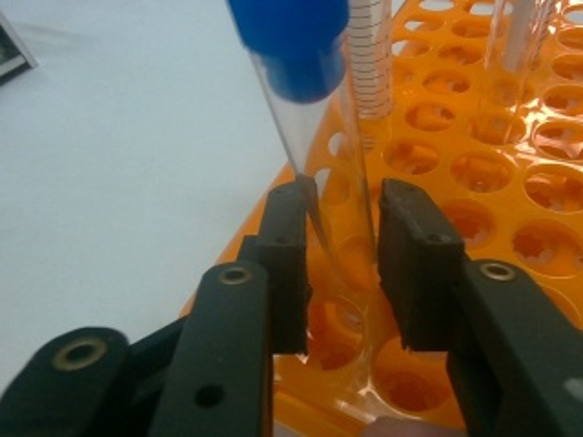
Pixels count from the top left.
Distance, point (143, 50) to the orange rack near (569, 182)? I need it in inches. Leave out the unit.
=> 12.4
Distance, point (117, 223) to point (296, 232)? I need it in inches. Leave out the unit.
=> 6.0
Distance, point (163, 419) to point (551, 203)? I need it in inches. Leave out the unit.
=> 4.8
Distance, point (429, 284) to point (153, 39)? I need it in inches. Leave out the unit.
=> 13.2
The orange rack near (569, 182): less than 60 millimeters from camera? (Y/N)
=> N
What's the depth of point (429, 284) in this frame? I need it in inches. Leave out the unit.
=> 2.9
